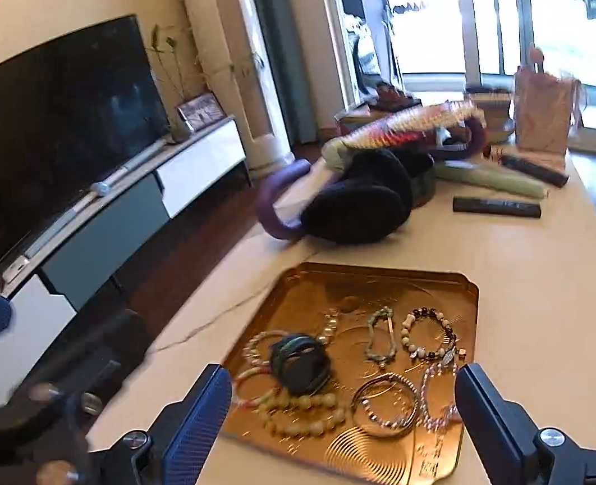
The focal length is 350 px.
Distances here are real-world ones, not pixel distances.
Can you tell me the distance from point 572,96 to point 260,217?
705 millimetres

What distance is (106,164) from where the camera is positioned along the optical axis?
1.244 metres

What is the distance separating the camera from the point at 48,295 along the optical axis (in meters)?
0.926

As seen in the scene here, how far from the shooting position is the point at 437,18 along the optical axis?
2.670m

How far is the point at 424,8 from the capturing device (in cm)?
267.0

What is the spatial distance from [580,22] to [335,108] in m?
2.315

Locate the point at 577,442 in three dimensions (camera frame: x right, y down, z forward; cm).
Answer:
(23.7, 16.9, 18.6)

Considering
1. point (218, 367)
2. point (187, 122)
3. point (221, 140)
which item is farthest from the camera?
point (221, 140)

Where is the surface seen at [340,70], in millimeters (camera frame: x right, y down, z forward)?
(233, -1080, 1964)

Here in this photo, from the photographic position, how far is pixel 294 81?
2015 mm

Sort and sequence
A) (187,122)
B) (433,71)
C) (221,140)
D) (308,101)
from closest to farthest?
(187,122) → (221,140) → (308,101) → (433,71)

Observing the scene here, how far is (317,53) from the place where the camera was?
6.348ft

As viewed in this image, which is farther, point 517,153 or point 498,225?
point 517,153

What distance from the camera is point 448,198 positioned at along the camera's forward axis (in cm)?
54.8

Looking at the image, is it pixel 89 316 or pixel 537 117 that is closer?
pixel 537 117

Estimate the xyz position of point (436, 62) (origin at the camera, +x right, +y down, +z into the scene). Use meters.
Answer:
(1.318, -1.853, 2.946)

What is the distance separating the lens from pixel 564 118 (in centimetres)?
55.6

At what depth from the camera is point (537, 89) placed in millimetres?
558

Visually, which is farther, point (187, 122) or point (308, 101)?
point (308, 101)

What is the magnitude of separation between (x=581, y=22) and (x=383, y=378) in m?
3.300

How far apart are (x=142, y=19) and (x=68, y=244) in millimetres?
1127

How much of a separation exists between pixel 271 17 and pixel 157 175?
1.218m

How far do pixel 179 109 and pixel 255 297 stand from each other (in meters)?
1.350
